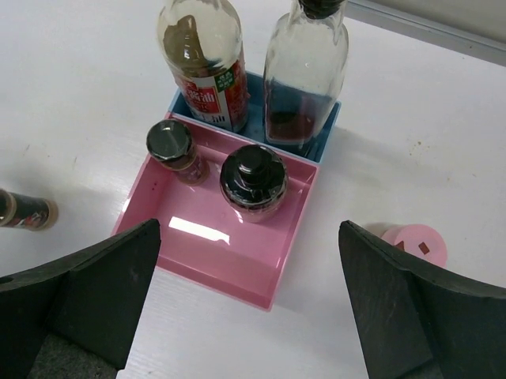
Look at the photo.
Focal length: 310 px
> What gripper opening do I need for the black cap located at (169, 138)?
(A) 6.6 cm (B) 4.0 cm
B
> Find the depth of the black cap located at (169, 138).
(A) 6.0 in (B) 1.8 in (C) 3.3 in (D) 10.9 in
D
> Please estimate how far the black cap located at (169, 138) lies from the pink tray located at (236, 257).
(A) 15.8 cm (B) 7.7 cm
A
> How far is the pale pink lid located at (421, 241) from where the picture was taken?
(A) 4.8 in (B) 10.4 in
B
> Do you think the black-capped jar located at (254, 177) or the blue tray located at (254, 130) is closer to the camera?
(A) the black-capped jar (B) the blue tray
A
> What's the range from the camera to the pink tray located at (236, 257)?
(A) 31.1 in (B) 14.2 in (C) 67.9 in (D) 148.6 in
B
